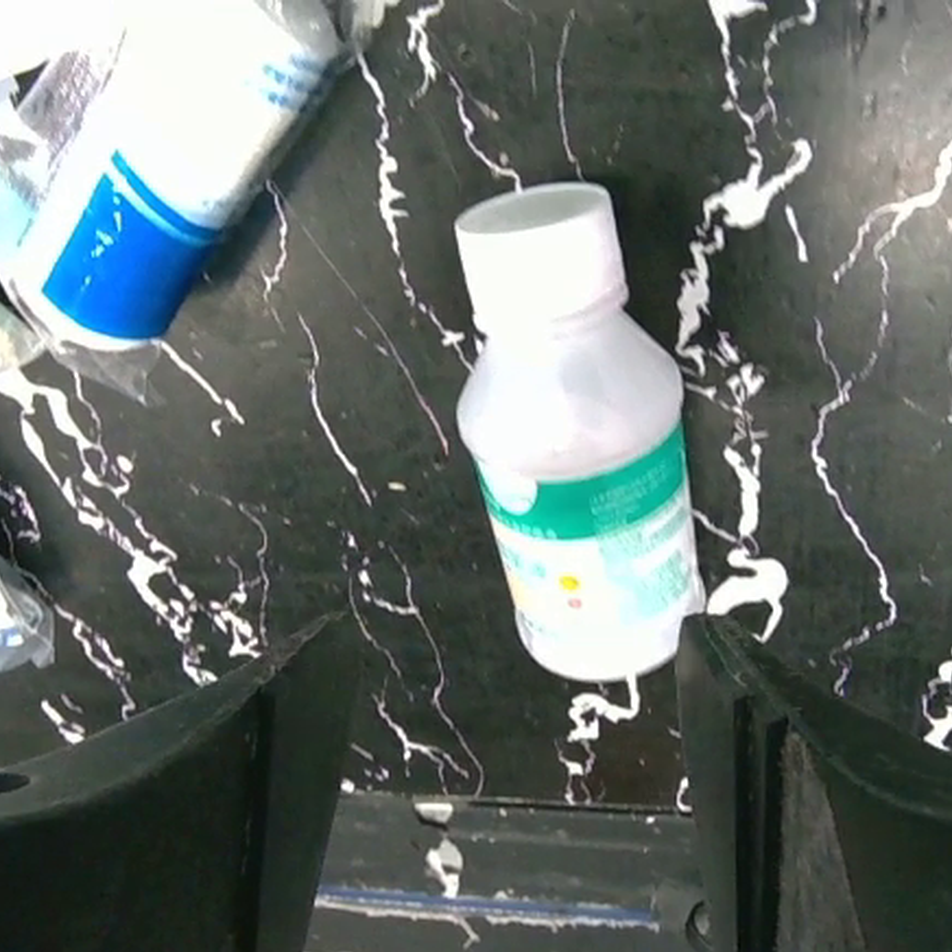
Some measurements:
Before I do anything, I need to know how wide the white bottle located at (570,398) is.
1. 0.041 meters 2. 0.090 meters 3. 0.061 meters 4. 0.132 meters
1.
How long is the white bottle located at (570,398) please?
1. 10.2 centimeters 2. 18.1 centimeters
1.
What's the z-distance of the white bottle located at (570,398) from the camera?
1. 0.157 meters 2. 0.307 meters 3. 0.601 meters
1.
